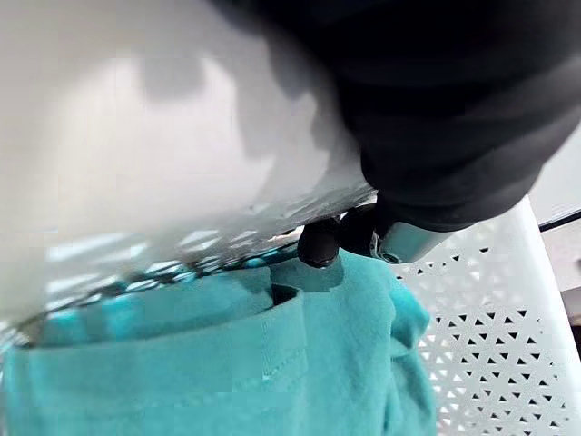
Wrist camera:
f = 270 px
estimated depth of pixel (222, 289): 10.7cm
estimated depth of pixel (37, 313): 8.5cm
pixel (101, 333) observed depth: 9.9cm
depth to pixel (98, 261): 6.3cm
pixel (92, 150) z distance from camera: 3.9cm
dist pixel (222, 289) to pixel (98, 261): 5.0cm
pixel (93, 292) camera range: 8.8cm
